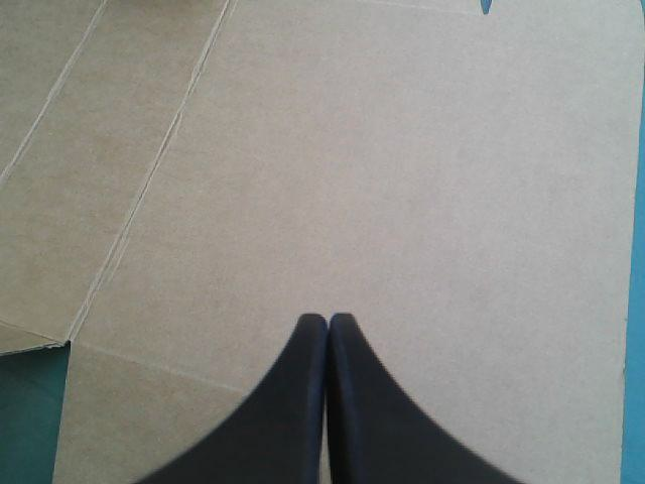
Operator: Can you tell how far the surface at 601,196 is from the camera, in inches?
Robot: It's 11.0 inches away.
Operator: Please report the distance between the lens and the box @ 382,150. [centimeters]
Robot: That's 30.3 centimeters.
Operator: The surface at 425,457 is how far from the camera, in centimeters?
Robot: 6.5 centimeters.
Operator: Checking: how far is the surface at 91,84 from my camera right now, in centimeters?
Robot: It's 34.4 centimeters away.
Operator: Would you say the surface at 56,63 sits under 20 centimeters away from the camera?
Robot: no
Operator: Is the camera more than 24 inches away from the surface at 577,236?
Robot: no
